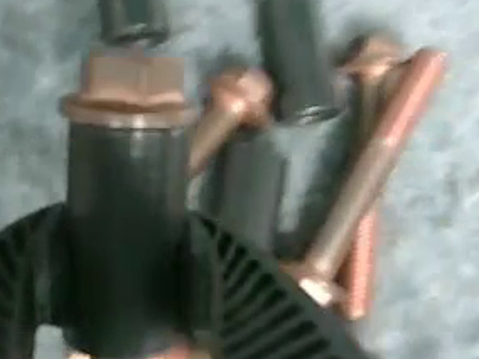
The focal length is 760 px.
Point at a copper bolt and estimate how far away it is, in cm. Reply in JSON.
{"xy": [370, 172], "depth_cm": 19.1}
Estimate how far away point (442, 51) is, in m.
0.223
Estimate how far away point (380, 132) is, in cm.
19.4
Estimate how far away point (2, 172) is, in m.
0.183
